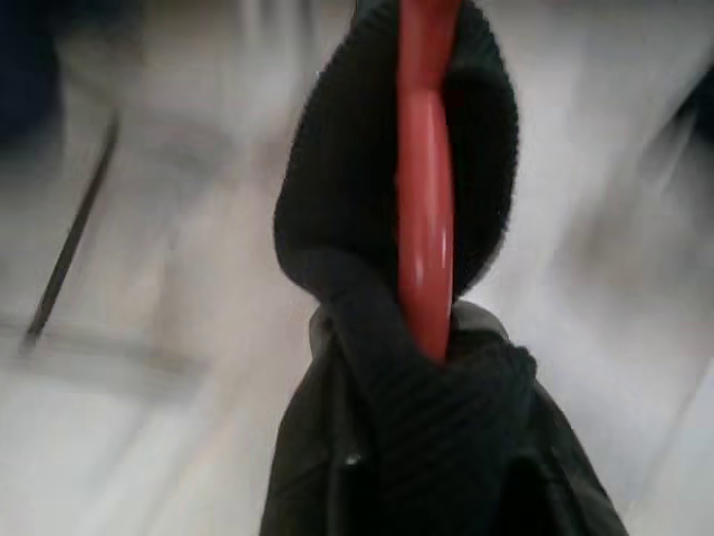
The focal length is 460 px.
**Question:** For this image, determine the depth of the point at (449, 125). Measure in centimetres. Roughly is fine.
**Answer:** 7

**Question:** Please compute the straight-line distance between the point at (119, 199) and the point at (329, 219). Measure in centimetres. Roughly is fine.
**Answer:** 91

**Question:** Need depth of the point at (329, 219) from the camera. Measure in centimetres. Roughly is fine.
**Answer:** 9

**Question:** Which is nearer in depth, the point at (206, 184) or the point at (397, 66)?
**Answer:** point at (397, 66)

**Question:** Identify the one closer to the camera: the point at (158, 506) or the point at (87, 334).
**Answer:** point at (158, 506)

